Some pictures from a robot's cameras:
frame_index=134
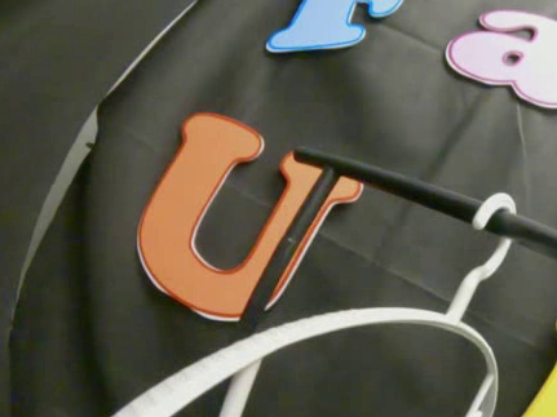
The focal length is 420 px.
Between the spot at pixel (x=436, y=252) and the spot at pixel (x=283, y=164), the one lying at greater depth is the spot at pixel (x=283, y=164).
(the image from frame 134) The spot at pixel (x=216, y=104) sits 610 mm from the camera.
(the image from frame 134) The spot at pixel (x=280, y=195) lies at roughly 549 mm from the camera.
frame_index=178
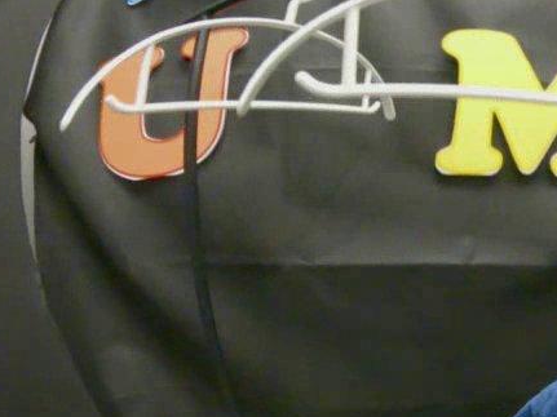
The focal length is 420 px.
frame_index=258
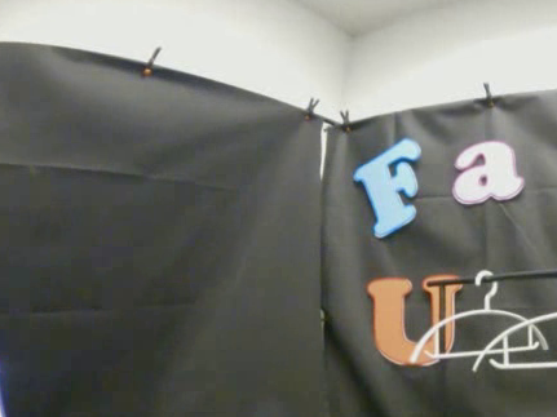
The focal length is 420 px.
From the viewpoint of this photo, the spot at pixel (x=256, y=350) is 1058 mm away.
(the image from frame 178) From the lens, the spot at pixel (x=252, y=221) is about 672 mm away.
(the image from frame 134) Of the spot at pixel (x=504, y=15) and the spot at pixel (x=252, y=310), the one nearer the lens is the spot at pixel (x=252, y=310).
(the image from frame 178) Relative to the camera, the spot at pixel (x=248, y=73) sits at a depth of 657 mm.
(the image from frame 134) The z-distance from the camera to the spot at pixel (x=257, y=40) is 621 mm.
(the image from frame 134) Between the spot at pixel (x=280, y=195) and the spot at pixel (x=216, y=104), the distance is 201 mm.
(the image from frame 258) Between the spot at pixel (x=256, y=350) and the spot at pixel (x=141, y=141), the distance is 703 mm.
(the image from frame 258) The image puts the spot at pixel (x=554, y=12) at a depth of 1420 mm.
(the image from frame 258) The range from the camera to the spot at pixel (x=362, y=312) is 1183 mm.
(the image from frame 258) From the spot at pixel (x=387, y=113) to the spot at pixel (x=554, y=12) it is 1029 mm.
